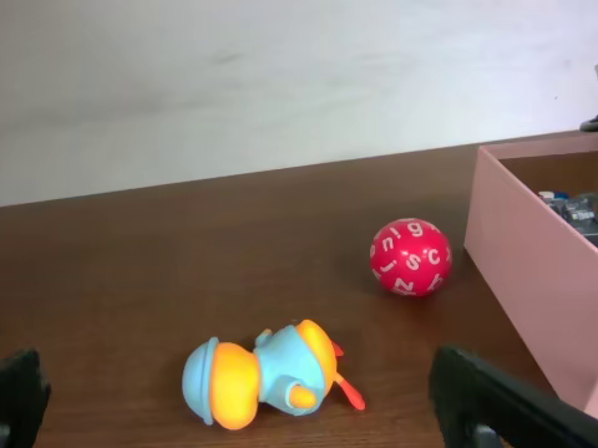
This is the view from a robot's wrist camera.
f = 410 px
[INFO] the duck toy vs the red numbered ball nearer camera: the duck toy
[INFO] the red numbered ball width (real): 6.2 cm
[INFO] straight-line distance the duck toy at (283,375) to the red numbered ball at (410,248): 14.8 cm
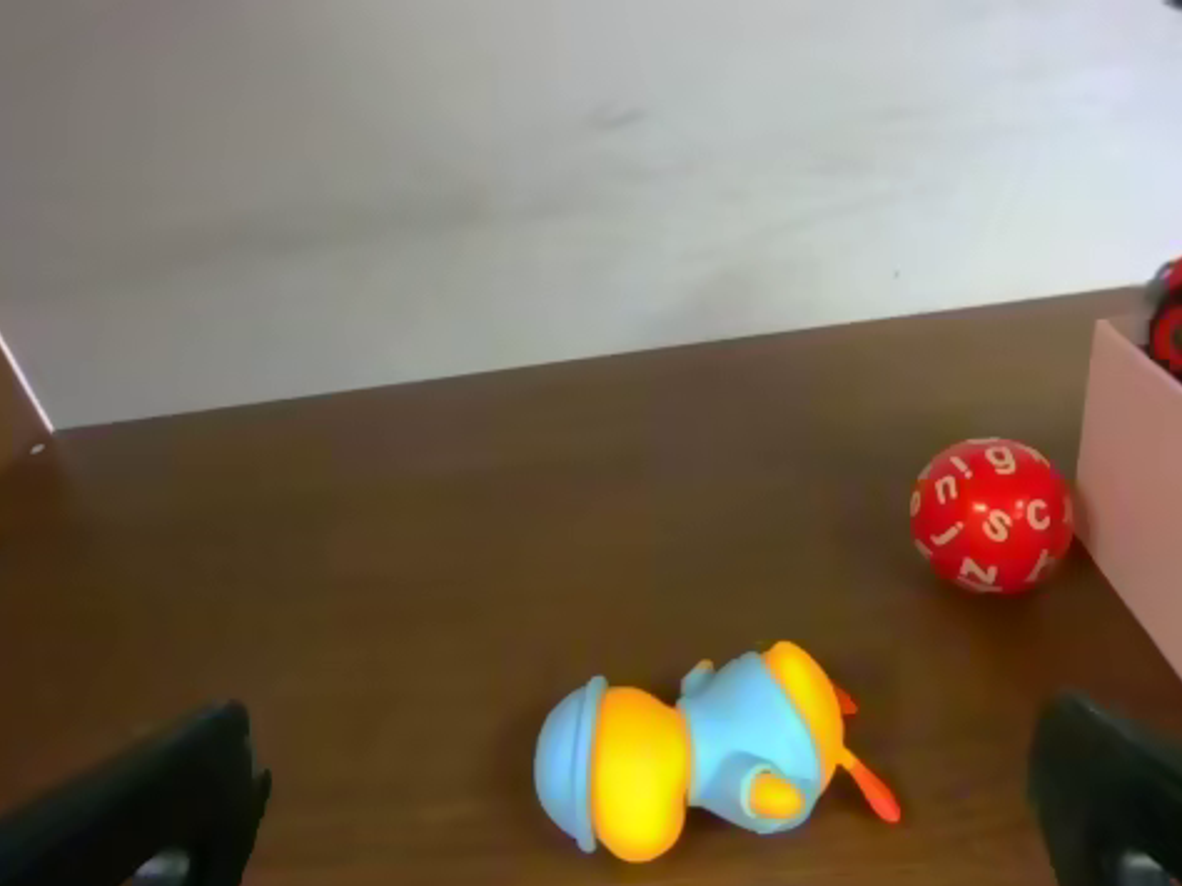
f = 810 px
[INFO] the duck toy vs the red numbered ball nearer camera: the duck toy
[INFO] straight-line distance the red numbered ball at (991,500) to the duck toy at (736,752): 14.7 cm
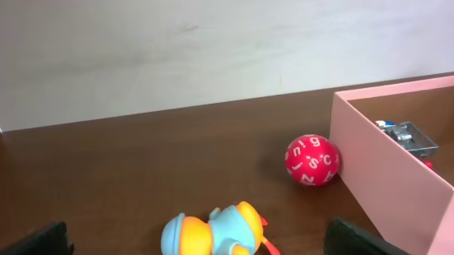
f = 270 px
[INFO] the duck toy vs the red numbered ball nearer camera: the duck toy
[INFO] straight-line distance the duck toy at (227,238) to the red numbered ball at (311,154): 14.8 cm
